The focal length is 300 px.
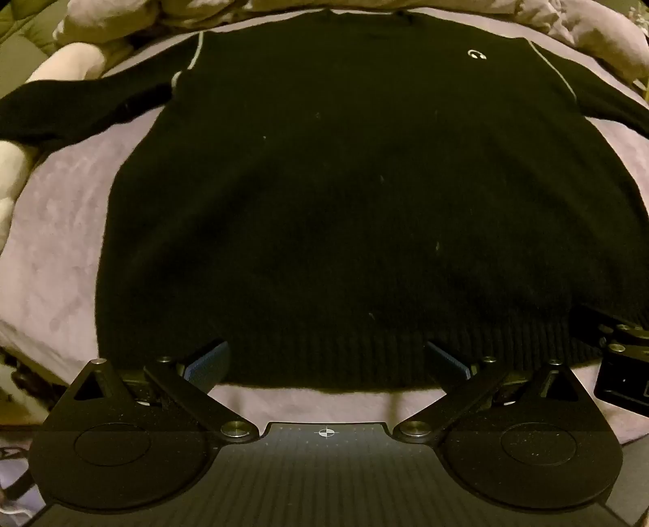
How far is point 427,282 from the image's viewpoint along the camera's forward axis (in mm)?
200

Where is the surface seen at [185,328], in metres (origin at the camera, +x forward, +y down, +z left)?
(0.195, 0.041, 0.097)

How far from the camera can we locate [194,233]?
0.217m

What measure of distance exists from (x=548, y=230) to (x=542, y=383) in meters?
0.193

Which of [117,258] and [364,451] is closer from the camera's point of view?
[364,451]

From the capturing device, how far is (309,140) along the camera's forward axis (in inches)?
9.80

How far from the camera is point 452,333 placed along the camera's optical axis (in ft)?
0.621

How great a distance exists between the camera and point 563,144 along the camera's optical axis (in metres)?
0.245

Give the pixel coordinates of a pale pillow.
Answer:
(65, 65)

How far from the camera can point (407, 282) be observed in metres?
0.201

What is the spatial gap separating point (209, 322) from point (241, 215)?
3.30 inches

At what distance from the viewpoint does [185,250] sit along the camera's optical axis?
212 millimetres

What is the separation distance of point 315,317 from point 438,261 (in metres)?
0.094

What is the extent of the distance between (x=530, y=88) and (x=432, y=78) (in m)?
0.156

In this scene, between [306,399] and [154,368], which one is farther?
[306,399]

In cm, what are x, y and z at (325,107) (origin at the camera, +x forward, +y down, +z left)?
(26.8, -15.9, 0.0)

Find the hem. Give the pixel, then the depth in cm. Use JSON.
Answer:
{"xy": [324, 357], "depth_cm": 18.8}

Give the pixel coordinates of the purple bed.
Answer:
[53,226]

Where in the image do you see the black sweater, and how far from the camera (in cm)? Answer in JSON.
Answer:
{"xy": [324, 194], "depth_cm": 22.7}

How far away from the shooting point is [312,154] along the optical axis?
24.2 centimetres

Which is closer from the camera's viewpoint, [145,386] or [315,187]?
[145,386]
